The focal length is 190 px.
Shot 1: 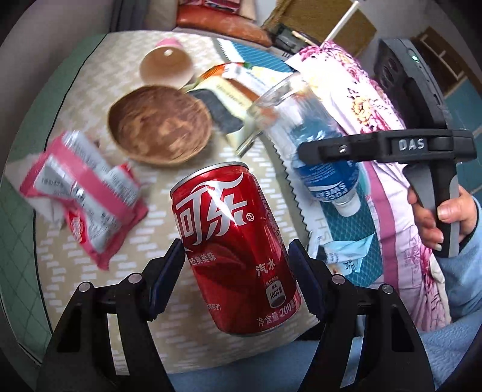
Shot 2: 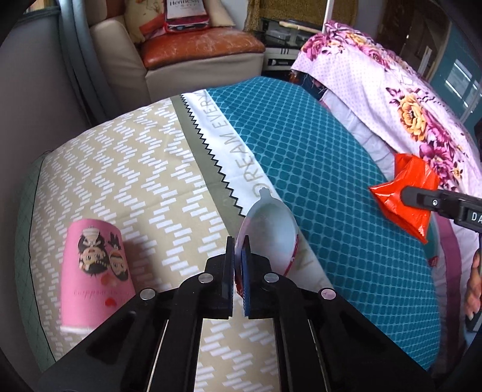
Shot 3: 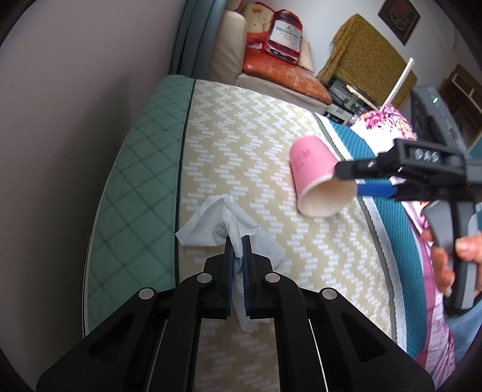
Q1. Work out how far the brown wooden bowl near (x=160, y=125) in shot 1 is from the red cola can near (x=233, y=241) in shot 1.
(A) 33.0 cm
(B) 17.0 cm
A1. (B)

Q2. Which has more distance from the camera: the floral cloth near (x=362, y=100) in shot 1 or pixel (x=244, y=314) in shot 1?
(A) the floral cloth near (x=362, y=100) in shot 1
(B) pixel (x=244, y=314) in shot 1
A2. (A)

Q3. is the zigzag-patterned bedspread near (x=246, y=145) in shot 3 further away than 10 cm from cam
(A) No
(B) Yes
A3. (B)

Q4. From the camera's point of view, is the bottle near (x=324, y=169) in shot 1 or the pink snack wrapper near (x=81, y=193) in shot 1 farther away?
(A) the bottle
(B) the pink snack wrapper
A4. (A)

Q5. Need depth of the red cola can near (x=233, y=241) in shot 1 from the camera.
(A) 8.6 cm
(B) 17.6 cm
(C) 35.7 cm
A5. (A)

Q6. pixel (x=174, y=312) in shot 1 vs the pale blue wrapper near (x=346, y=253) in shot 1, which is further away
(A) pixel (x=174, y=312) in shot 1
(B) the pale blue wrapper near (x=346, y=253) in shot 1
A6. (B)

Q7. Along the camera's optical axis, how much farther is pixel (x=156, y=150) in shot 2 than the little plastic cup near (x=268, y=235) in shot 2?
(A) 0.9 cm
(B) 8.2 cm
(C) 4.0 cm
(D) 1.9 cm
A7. (B)

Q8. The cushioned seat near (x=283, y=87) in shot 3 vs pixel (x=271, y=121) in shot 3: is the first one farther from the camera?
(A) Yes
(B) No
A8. (A)

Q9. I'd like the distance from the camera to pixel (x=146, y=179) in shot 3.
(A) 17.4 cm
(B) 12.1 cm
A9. (A)

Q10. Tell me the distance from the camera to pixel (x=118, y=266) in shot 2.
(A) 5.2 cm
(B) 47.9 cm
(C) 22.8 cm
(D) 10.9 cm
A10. (D)

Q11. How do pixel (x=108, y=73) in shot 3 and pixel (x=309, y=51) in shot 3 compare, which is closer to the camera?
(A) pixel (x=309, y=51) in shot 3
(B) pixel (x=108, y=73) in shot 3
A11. (B)

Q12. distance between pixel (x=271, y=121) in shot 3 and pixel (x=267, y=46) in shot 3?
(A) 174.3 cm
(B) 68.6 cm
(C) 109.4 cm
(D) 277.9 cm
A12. (C)

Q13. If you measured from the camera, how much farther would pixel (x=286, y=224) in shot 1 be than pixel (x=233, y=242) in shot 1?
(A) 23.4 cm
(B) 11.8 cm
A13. (B)

